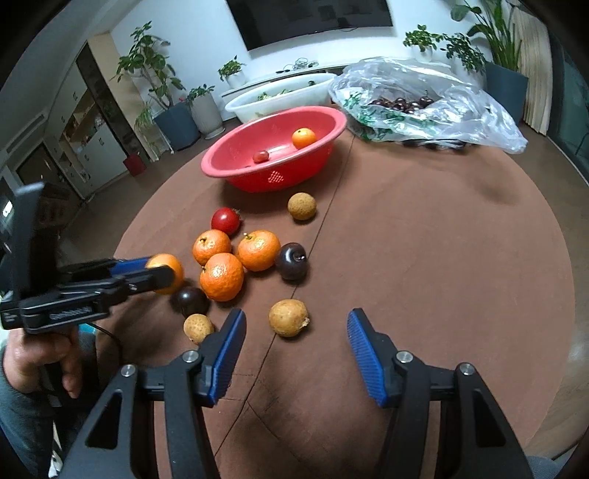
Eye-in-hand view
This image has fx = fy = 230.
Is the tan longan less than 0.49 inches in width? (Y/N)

N.

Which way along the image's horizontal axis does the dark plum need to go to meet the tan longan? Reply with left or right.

right

